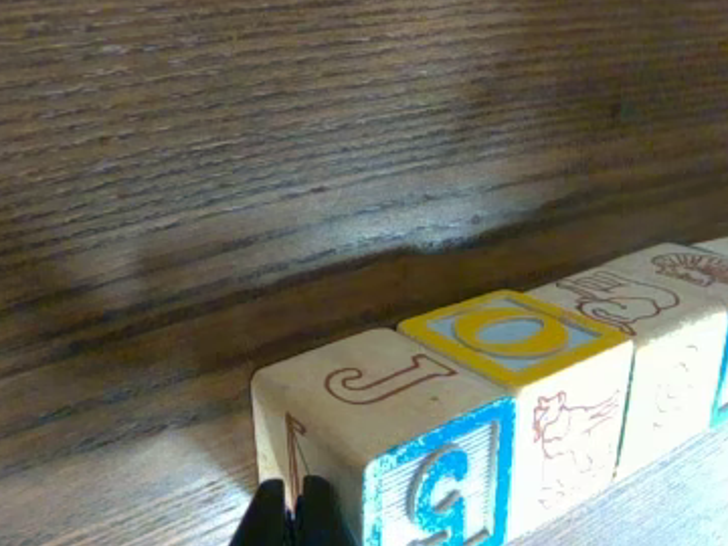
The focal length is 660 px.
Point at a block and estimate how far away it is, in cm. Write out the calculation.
Pixel: (532, 346)
Endpoints: (492, 294), (599, 489)
Apparent size = sqrt((599 - 492)**2 + (489 - 294)**2) = 222 px
Physical size ~ 4.0 cm
Distance = focal length * physical size / apparent size = 660 * 4.0 / 222 = 11.9 cm
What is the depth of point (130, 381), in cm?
9.9
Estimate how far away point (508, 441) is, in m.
0.100
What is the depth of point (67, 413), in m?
0.095
